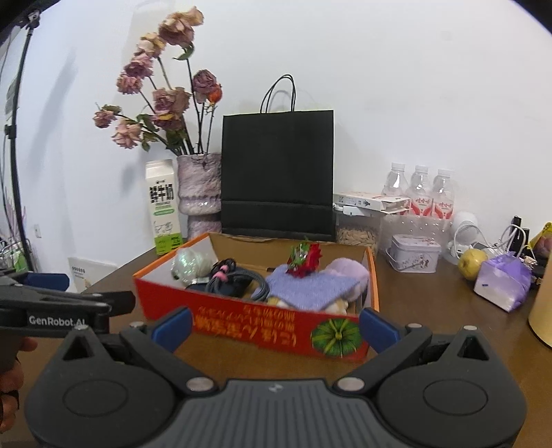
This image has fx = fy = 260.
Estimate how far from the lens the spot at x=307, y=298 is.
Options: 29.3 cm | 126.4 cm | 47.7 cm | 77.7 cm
29.3 cm

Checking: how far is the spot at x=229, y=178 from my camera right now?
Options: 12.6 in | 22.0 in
22.0 in

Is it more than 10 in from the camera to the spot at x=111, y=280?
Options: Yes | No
Yes

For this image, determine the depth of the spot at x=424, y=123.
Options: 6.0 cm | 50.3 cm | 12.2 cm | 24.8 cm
50.3 cm

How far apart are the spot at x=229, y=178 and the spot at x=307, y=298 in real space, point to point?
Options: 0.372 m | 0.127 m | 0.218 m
0.372 m

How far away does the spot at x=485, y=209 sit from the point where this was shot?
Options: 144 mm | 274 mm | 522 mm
522 mm

